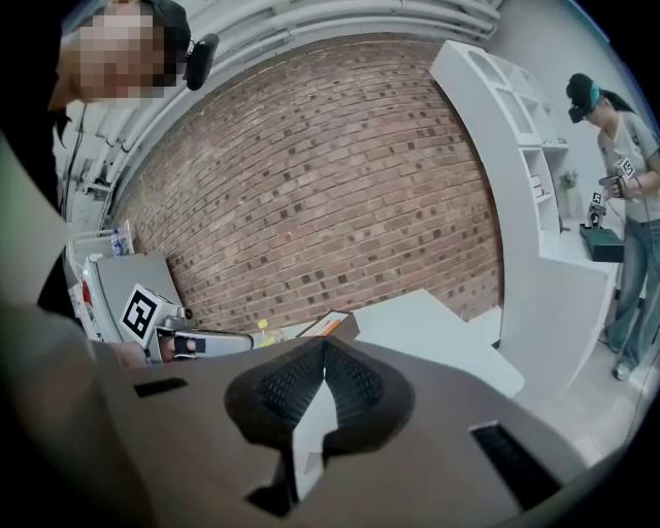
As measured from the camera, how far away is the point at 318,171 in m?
0.703

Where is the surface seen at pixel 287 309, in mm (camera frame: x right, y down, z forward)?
(-230, 277, 836)

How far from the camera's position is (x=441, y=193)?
65.8 cm

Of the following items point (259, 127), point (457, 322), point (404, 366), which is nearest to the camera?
point (404, 366)

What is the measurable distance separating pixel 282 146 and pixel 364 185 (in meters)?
0.474

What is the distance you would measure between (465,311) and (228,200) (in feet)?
5.045

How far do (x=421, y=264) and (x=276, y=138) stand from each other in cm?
100.2

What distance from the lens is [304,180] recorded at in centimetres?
71.6

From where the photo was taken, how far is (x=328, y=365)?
3.86 inches

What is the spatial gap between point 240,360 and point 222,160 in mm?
1096

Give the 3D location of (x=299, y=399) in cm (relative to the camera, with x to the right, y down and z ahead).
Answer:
(-1.8, 8.5, 7.6)

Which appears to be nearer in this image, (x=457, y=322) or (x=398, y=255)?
(x=457, y=322)

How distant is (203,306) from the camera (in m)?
0.906

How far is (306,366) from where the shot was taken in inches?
3.35

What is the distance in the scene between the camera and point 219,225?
0.796 metres

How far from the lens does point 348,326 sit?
21.15 inches

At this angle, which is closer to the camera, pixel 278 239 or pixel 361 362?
pixel 361 362
